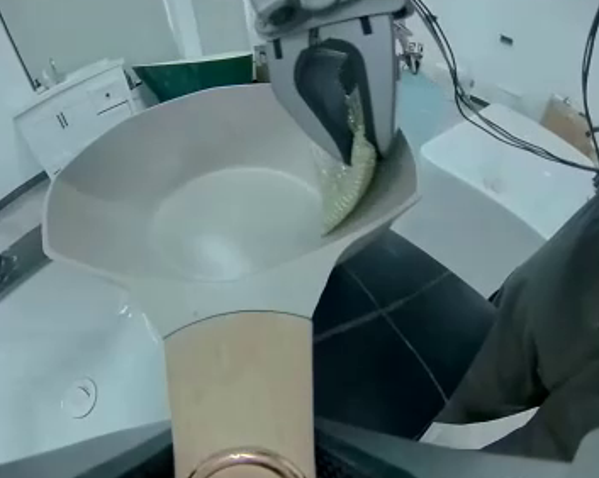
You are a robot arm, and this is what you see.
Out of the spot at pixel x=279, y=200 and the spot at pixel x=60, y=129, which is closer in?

spot at pixel x=279, y=200

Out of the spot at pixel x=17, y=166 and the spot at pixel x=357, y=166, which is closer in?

spot at pixel x=357, y=166

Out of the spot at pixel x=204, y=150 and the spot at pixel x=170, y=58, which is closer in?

spot at pixel x=204, y=150

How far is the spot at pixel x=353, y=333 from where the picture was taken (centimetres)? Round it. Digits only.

19

